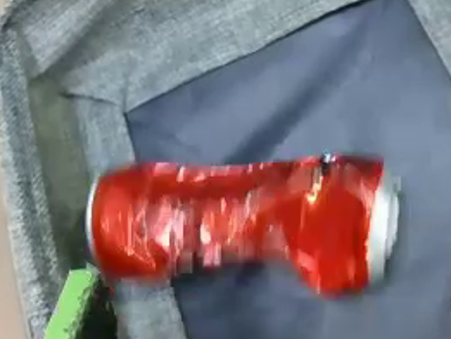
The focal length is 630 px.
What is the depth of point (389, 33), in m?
0.293
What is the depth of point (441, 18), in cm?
27.9
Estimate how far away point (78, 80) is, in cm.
32.8
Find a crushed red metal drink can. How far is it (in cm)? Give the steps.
Pixel: (163, 222)
Endpoints: (87, 207), (395, 228)
Apparent size = √((395 - 87)² + (228 - 207)²) = 309 px
Physical size ≈ 12.6 cm
Depth = focal length · physical size / apparent size = 630 · 12.6 / 309 = 25.7 cm
